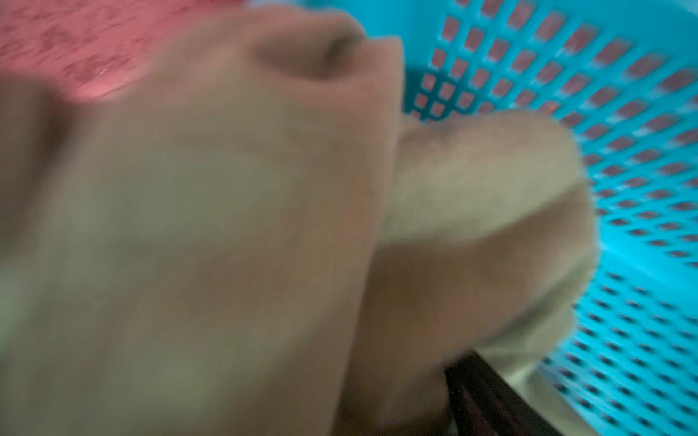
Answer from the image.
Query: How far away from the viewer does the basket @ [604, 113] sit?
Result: approx. 9.8 cm
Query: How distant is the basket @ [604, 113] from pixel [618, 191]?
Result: approx. 5.0 cm
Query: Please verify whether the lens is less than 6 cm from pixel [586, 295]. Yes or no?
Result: no
